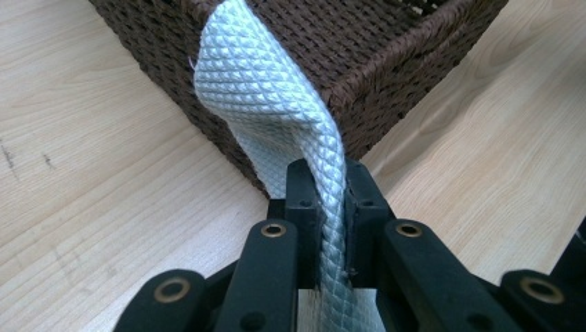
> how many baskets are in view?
There is one basket, partly cut off at the top.
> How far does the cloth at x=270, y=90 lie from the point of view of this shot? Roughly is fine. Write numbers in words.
nine centimetres
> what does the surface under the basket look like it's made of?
light wood or wood laminate
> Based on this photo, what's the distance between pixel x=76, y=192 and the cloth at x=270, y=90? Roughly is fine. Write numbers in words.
nineteen centimetres
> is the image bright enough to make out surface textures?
Yes, it's well lit and the textures show up clearly.
